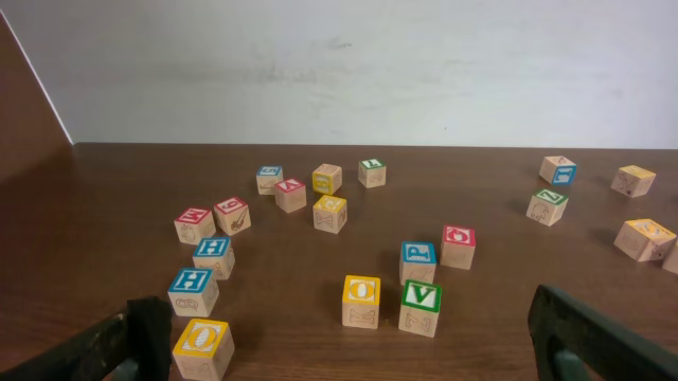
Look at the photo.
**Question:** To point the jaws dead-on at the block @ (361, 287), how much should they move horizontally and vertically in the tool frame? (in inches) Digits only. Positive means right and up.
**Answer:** (0.8, -5.1)

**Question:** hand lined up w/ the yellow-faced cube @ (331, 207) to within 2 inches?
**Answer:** nope

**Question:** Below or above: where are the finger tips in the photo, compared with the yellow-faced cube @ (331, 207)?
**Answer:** below

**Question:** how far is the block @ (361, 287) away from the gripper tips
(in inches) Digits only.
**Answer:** 8.0

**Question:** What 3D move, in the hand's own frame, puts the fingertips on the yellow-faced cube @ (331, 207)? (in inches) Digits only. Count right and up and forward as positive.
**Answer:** (-0.4, -4.7, 10.9)

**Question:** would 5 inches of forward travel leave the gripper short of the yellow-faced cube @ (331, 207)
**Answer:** yep

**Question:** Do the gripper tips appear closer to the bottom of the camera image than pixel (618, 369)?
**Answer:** nope

